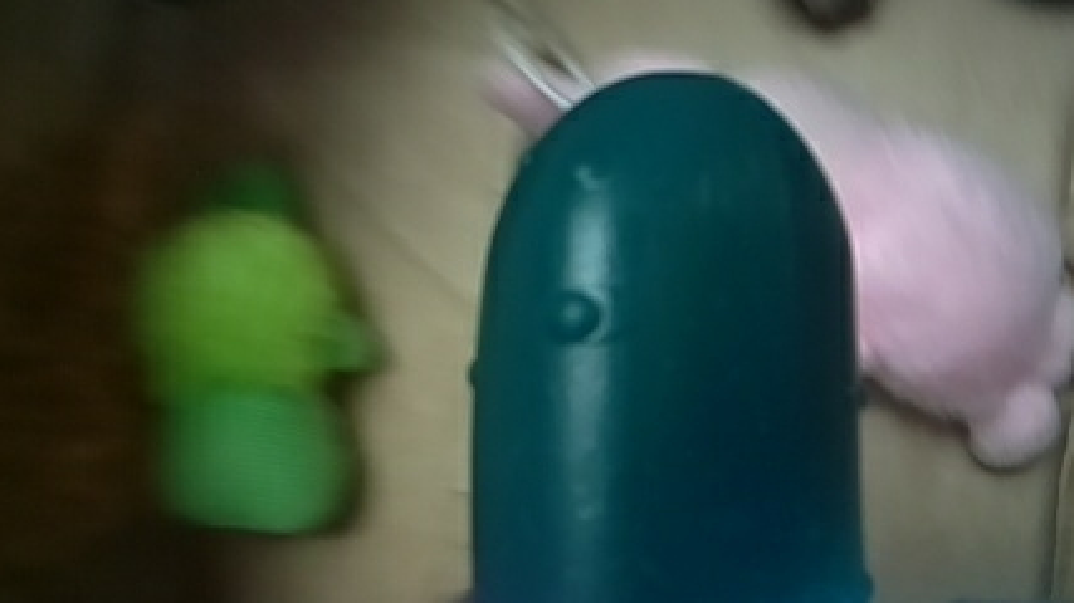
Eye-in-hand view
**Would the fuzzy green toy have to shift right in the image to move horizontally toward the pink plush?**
yes

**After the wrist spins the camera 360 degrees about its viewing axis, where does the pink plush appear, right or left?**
right

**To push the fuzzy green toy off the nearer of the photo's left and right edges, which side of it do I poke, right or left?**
right

